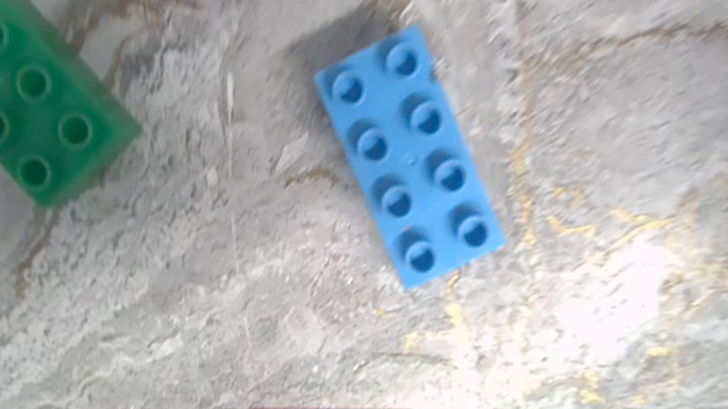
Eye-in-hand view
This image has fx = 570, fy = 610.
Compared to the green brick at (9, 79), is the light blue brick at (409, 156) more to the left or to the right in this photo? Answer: right
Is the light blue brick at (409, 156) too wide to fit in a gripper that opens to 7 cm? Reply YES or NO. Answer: NO
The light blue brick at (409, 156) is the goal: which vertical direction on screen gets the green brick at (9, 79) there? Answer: down
